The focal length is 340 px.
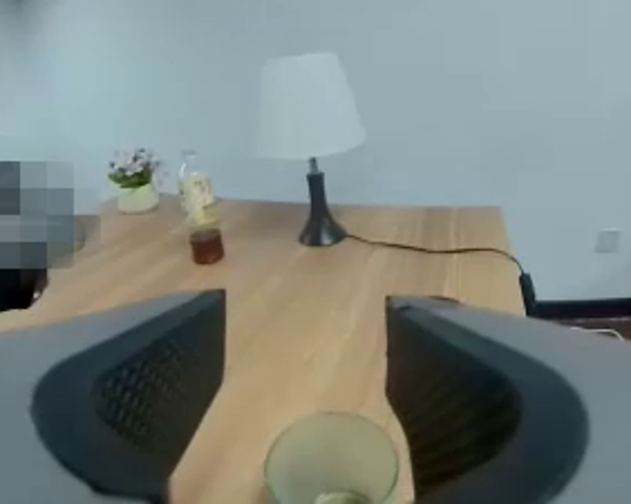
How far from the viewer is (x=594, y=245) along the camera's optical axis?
1050mm

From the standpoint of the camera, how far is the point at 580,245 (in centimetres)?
106.9

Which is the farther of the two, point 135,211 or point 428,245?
point 135,211

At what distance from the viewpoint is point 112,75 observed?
5.094 feet

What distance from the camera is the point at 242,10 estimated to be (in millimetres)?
1086

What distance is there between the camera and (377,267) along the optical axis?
21.03 inches

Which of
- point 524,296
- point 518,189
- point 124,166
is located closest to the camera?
point 524,296

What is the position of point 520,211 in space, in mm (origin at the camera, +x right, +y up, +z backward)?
(707, 99, -1092)

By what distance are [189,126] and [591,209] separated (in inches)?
67.01

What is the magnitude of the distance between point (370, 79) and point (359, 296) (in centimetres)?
88.1

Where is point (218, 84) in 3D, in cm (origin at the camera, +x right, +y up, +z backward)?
(-43.3, 70.9, -130.5)

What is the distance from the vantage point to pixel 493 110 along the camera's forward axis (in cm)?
95.4

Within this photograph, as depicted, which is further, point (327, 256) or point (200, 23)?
point (200, 23)

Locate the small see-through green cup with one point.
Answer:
(330,484)

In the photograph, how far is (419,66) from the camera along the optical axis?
0.97m

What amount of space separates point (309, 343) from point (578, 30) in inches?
43.70

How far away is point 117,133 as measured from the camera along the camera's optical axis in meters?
1.75

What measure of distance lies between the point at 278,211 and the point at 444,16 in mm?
805
